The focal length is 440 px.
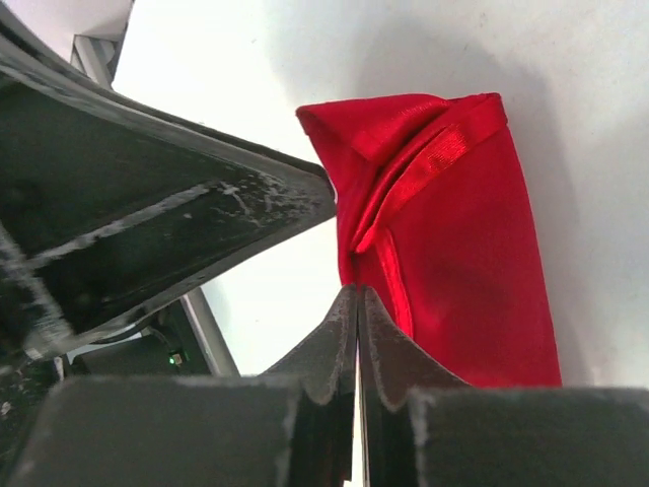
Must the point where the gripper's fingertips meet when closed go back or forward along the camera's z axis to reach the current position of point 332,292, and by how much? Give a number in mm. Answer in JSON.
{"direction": "forward", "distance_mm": 62}

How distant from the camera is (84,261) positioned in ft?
0.393

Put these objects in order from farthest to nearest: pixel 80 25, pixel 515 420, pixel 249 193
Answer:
1. pixel 80 25
2. pixel 249 193
3. pixel 515 420

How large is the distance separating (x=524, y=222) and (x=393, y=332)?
6.0cm

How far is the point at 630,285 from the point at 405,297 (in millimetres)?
67

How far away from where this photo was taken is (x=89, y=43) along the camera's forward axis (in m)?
0.411

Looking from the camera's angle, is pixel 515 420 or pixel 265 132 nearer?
pixel 515 420

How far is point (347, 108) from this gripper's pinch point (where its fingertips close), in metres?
0.064

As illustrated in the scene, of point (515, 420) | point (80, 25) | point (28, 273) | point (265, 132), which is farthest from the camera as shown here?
point (80, 25)

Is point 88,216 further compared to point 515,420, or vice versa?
point 88,216

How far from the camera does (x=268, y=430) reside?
0.032 metres

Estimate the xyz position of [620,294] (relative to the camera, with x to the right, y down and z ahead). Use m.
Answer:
(0.086, 0.015, 0.119)

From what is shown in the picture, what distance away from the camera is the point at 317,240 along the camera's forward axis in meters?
0.212

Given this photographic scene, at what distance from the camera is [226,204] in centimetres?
12.9

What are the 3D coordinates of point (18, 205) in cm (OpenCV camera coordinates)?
(-7.4, -0.9, 11.2)

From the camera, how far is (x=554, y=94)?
4.91 inches

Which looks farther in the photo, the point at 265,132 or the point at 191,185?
the point at 265,132

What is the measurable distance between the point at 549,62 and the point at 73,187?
13.7cm

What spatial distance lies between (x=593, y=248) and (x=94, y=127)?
0.140 m

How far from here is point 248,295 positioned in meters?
0.265

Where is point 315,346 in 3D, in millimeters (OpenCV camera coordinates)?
(-2, 22, 92)

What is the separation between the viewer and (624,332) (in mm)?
120

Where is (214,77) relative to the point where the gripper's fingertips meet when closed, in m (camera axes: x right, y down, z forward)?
(-0.075, -0.113, 0.109)

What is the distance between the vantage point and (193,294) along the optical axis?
318 millimetres

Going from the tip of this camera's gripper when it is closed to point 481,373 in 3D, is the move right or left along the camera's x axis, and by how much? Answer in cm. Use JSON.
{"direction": "right", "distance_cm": 3.9}

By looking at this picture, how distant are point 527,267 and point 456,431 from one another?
0.368 ft

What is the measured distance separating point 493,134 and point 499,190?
0.056 feet
